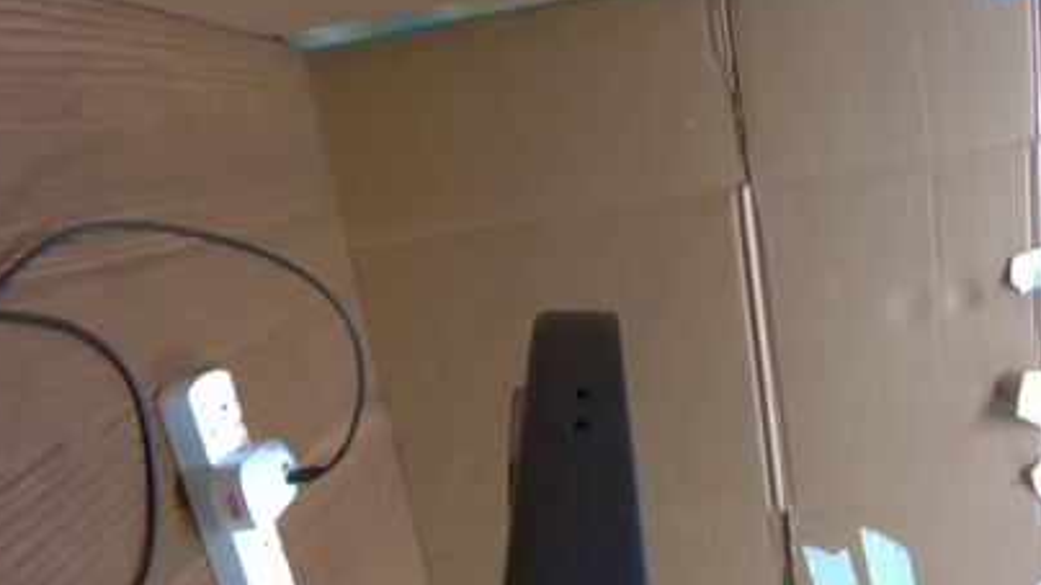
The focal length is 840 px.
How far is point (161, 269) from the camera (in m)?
0.575
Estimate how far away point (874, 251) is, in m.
0.887
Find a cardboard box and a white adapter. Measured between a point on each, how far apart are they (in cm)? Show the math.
Cardboard box: at (758, 155), depth ≈ 86.8 cm
White adapter: at (243, 490), depth ≈ 55.0 cm
Gap across the image ≈ 50.3 cm
Depth gap = 86.8 − 55.0 = 31.8 cm
Distance = √(gap across the image² + depth gap²) = √(50.3² + 31.8²) = 59.5 cm
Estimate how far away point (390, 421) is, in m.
0.983
